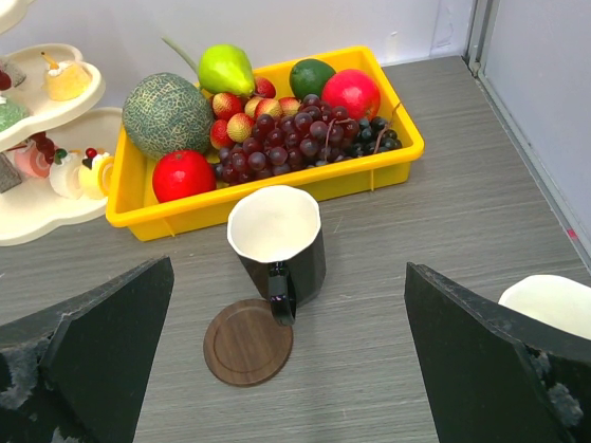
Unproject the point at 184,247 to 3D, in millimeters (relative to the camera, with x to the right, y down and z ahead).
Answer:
(-134, 32, 500)

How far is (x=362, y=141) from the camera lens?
50.2 centimetres

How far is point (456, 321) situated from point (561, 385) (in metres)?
0.040

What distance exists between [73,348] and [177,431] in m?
0.332

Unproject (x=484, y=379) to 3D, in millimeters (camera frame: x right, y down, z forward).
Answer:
(40, 34, 88)

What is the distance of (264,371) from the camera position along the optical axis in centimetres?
38.5

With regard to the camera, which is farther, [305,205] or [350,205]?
[350,205]

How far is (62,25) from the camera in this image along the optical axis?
635 millimetres

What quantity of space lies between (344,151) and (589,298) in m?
0.291

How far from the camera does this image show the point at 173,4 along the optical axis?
0.622 metres

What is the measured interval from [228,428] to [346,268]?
19.5 cm

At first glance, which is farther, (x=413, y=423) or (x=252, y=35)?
(x=252, y=35)

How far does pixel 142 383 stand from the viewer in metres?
0.123

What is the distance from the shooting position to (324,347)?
39.8cm

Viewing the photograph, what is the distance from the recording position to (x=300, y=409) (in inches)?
14.37

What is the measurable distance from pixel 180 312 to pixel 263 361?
113mm

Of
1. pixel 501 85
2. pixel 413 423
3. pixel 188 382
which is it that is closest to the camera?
pixel 413 423

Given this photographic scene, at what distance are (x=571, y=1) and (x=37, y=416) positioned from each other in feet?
1.925

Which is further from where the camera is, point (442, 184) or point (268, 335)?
point (442, 184)

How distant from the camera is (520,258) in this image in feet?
1.403

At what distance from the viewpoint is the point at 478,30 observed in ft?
2.151

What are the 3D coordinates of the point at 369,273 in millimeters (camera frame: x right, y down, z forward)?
(79, 55, 441)

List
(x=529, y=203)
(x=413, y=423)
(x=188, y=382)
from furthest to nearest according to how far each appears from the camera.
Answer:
(x=529, y=203) > (x=188, y=382) > (x=413, y=423)
